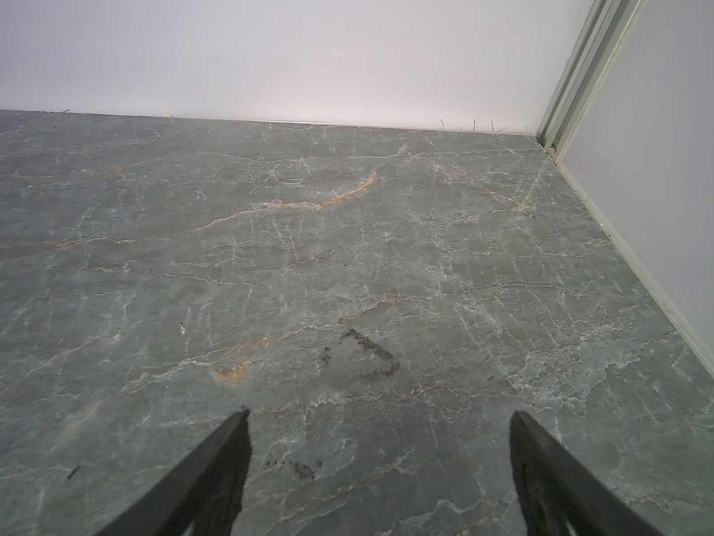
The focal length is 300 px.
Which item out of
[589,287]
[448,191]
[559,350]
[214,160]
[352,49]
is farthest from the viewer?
[352,49]

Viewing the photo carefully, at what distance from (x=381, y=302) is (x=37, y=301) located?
0.231 metres

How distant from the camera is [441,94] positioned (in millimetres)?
386

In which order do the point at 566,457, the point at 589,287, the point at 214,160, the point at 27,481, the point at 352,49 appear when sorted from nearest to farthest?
the point at 566,457 < the point at 27,481 < the point at 589,287 < the point at 214,160 < the point at 352,49

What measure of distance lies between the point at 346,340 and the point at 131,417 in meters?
0.121

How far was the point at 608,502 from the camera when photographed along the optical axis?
5.8cm

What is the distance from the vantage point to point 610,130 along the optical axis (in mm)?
322

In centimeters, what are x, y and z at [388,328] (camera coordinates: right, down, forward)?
(2.2, 3.8, 20.4)

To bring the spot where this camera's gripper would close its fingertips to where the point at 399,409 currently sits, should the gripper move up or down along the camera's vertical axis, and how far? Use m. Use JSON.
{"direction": "down", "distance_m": 0.028}

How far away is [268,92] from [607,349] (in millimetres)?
427

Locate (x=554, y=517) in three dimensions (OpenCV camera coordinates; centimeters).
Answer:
(5.0, 5.9, 7.4)

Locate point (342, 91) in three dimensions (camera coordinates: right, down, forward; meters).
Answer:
(-0.017, -0.213, 0.382)

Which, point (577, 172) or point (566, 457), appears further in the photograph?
point (577, 172)

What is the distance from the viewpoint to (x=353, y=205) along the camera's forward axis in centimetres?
28.4

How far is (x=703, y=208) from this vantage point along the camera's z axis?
228 mm

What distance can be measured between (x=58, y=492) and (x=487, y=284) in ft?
0.869

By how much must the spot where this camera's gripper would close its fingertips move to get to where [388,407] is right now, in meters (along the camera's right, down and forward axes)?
(0.013, 0.027, 0.077)

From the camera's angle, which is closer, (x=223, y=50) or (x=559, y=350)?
(x=559, y=350)

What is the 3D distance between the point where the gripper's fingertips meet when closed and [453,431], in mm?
92

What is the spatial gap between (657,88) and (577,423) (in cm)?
31.7

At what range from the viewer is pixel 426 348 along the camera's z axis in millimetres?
196

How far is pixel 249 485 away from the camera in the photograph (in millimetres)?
152

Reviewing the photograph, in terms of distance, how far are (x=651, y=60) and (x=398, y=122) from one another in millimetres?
272

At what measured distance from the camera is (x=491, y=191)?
30.2 cm

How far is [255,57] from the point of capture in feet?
1.175

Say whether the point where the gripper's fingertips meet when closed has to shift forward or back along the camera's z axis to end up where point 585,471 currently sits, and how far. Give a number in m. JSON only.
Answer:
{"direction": "back", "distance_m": 0.030}

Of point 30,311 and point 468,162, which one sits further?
point 468,162
